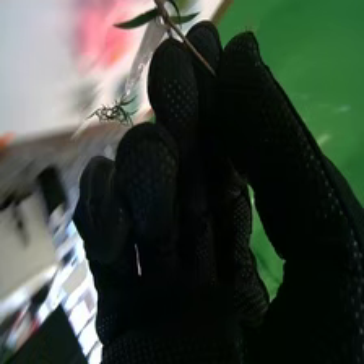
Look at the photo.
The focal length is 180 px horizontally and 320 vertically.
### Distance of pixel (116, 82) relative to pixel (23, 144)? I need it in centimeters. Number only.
12.7

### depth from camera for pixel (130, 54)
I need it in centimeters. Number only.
26.4

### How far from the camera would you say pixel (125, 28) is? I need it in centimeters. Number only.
22.6

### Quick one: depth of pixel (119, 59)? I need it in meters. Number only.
0.253

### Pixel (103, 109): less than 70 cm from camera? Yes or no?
yes

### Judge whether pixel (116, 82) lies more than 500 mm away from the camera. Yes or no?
no

